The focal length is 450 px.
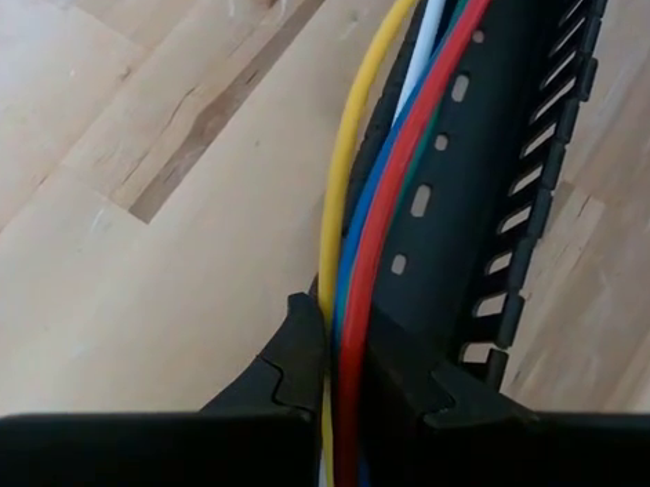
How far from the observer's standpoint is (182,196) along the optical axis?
0.161 m

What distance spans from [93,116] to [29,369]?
95 mm

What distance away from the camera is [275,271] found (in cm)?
15.6

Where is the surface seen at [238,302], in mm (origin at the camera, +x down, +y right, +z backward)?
(21, -30, -153)

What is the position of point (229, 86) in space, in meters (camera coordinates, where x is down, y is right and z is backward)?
(-0.061, -0.037, -0.171)

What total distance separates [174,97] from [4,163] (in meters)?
0.069

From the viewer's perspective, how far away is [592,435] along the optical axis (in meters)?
0.037

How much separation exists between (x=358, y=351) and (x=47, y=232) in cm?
13.0

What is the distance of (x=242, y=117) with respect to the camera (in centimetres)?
16.9

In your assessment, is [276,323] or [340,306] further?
[276,323]

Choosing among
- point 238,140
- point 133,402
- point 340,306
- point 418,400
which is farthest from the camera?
point 238,140

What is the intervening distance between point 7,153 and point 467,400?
181 millimetres

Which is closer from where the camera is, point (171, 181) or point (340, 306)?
point (340, 306)

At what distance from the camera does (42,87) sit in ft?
0.553

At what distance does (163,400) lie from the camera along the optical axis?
144 millimetres

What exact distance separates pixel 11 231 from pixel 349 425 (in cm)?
14.4

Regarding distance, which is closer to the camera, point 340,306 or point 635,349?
point 340,306

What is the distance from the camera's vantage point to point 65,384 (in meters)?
0.144

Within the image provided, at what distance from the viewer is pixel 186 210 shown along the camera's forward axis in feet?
0.523

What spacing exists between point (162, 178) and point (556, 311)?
0.147 meters

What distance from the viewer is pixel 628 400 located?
0.494 feet

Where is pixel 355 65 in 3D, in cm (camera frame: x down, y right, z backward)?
(-6.9, 1.1, -17.5)

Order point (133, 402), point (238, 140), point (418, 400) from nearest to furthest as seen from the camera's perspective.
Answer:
1. point (418, 400)
2. point (133, 402)
3. point (238, 140)
